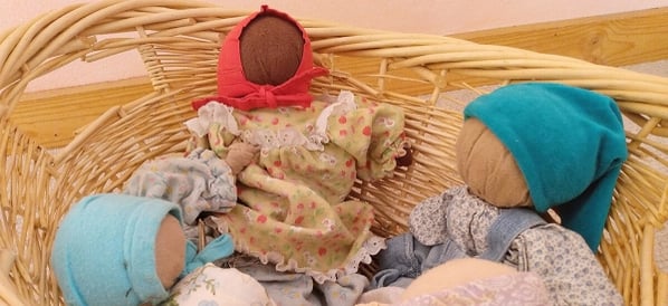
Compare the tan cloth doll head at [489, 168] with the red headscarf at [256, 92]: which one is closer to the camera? the tan cloth doll head
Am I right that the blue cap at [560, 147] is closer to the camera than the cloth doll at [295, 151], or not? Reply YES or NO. YES
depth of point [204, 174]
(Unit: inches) 46.8 in
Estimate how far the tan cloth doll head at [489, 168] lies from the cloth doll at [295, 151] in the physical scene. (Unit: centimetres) 25.3 cm
